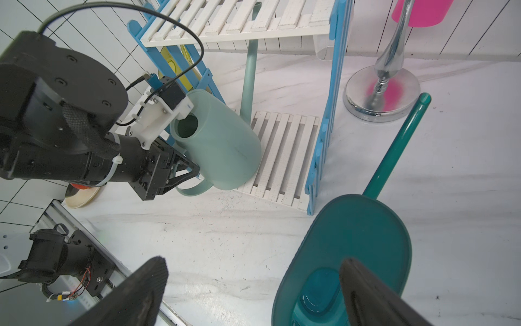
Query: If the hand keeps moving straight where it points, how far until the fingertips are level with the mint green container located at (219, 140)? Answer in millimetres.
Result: 211 millimetres ahead.
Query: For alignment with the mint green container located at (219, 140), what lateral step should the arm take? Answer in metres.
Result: Should be 0.057 metres left.
